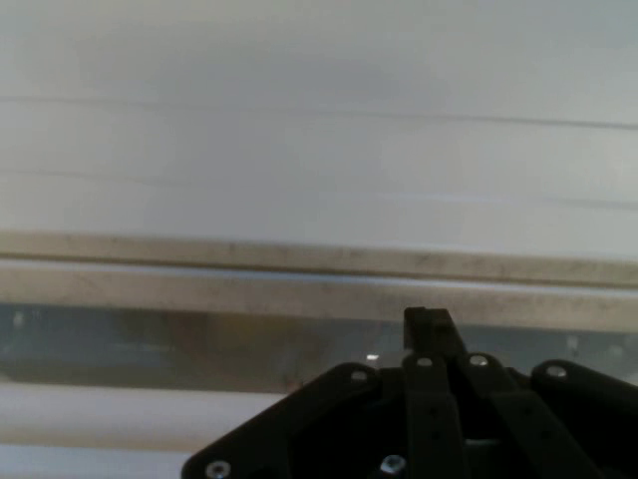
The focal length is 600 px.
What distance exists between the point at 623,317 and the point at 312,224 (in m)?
0.12

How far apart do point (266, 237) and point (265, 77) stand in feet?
0.22

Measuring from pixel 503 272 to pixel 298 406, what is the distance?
10.3cm

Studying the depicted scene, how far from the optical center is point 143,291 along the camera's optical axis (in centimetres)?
20.6

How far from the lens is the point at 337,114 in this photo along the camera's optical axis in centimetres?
21.5

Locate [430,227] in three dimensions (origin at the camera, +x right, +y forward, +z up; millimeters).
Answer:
(35, 193, 4)

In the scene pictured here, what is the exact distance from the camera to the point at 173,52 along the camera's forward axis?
0.23 metres

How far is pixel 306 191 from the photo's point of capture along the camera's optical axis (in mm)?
198

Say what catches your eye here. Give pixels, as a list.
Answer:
- door glass (180, 344)

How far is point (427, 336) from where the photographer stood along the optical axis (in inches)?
6.16

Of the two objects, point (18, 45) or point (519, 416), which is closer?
point (519, 416)

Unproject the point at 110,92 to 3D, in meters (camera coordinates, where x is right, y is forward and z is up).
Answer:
(-0.074, 0.216, 0.052)

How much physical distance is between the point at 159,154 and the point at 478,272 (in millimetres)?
113

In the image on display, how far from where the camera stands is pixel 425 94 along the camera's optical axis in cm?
22.1

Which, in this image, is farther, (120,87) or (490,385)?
(120,87)

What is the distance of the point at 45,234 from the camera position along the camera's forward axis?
0.616ft

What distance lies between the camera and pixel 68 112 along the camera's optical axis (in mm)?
211
